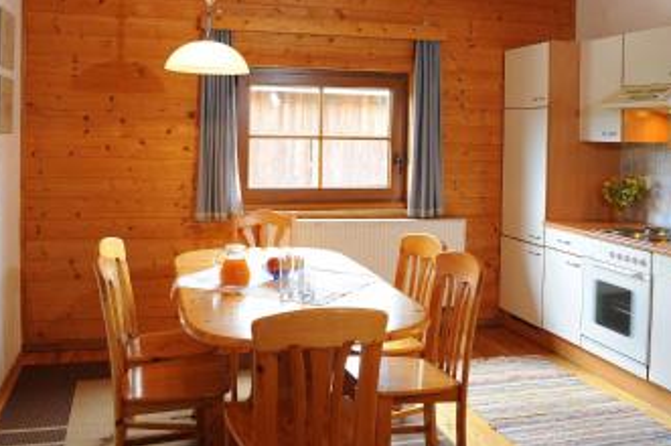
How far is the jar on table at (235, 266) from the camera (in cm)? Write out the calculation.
Edge pixels: (234, 244), (234, 288)
True span: about 18.3 cm
Span in the image = 288 - 244 = 44 px
Focal length: about 690 px
Distance = focal length * true span / span in the image = 690 * 18.3 / 44 = 287.0 cm
